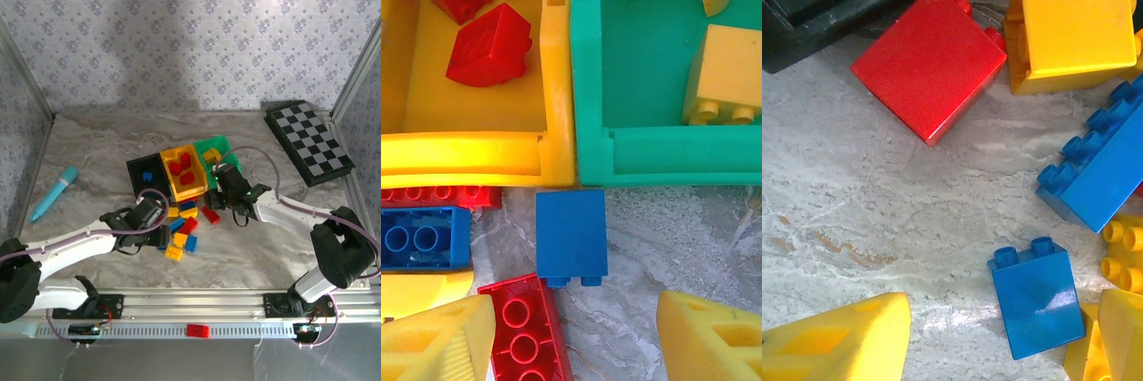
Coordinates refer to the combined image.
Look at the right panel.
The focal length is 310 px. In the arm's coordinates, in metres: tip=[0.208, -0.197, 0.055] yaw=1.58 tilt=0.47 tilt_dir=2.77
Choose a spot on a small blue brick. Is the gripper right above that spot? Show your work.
Small blue brick: at (1038, 297)
Spot straight below the gripper: (989, 279)
Offset right in the image: about 0.020 m
Offset up in the image: about -0.007 m
Image right, in the arm's axes = (cos(yaw), sin(yaw)) = (cos(1.58), sin(1.58)) = (-0.009, 1.000)
Image up, in the arm's axes = (-sin(yaw), cos(yaw)) = (-1.000, -0.009)
Move = offset right * image right + offset up * image up = 0.020 * (-0.009, 1.000) + (-0.007) * (-1.000, -0.009) = (0.007, 0.020) m
New position = tip + move = (0.208, -0.197) + (0.007, 0.020) = (0.215, -0.177) m
Length of the move = sqrt(0.007^2 + 0.020^2) = 0.021 m
Lined up (within 0.02 m)? 0.021 >= 0.02, so no
